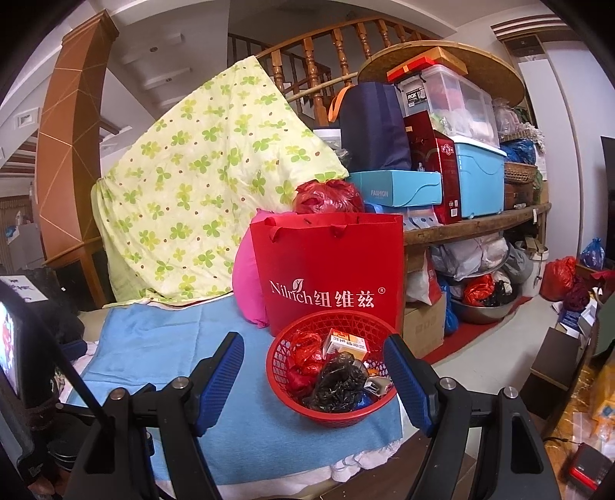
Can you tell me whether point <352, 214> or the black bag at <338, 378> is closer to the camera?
The black bag at <338, 378> is closest.
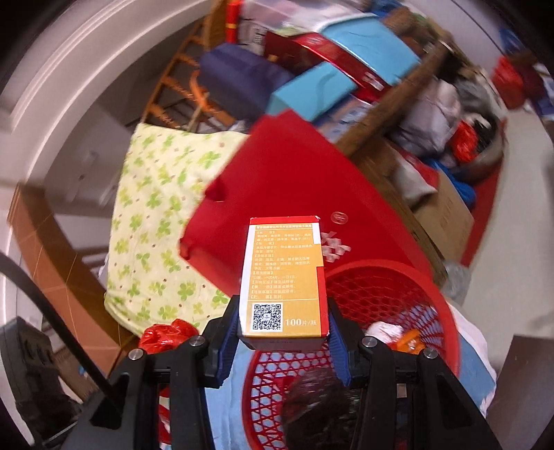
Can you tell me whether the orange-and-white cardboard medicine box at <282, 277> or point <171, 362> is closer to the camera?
Point <171, 362> is closest.
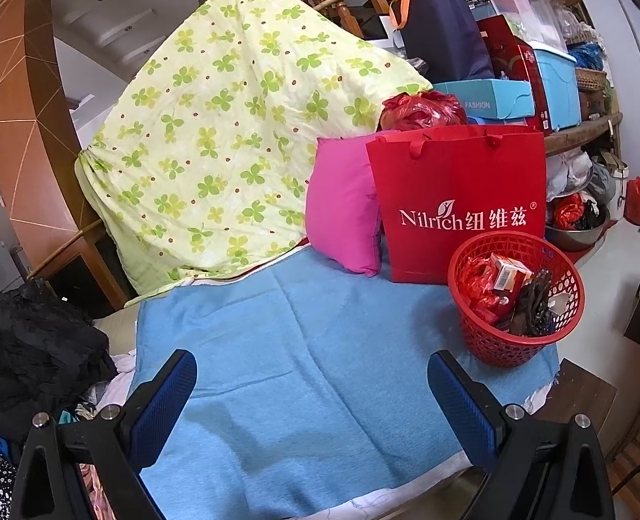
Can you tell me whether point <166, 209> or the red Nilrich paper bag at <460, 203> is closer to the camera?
The red Nilrich paper bag at <460, 203> is closest.
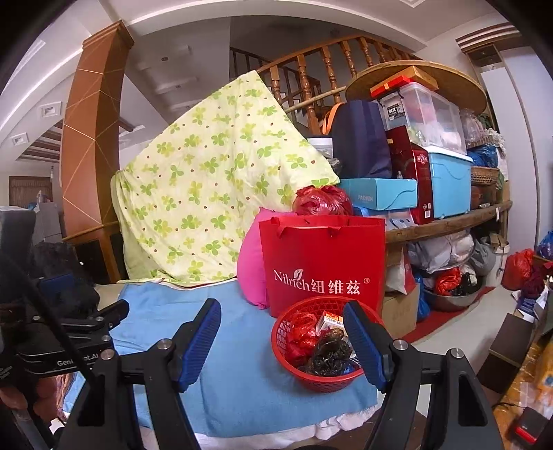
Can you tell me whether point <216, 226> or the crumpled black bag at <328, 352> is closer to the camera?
The crumpled black bag at <328, 352> is closest.
